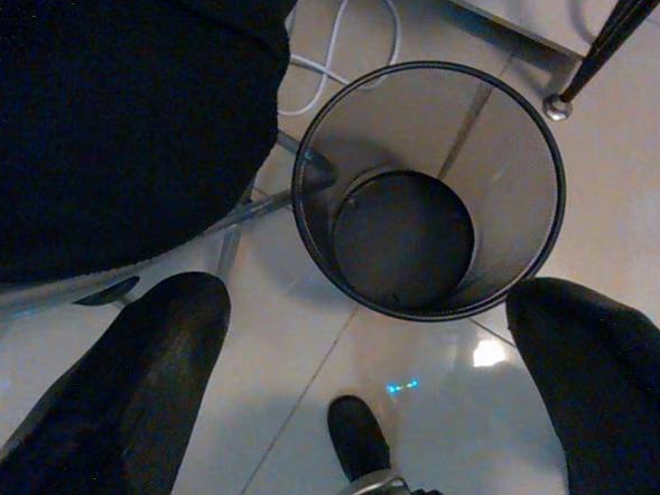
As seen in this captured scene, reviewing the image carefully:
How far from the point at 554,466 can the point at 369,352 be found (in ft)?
0.979

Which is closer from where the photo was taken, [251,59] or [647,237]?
[251,59]

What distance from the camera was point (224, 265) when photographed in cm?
67.8

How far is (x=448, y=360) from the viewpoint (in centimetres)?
65.7

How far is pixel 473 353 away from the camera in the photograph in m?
0.656

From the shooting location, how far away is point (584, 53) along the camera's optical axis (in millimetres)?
652

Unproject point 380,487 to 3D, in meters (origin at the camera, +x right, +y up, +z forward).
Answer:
(0.039, -0.185, 0.344)

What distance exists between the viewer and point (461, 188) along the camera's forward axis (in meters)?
0.663

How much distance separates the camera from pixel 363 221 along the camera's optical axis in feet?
2.312

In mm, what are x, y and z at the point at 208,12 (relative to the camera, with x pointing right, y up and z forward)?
(-49, 94, 180)

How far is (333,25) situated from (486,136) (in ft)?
1.346

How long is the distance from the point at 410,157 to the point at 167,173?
0.505 metres

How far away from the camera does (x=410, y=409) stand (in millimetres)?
648

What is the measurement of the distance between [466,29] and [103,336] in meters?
0.821

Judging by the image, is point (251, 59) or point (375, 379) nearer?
point (251, 59)

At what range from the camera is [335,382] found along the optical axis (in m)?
0.663

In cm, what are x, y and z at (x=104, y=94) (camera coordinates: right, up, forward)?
(-8.4, 5.7, 16.8)

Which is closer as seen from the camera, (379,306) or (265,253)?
(379,306)

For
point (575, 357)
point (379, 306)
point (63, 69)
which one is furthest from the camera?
point (379, 306)

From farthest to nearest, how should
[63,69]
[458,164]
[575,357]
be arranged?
1. [458,164]
2. [63,69]
3. [575,357]

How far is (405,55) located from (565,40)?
243 mm

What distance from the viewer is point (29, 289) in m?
0.222

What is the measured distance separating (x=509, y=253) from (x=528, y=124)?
146mm
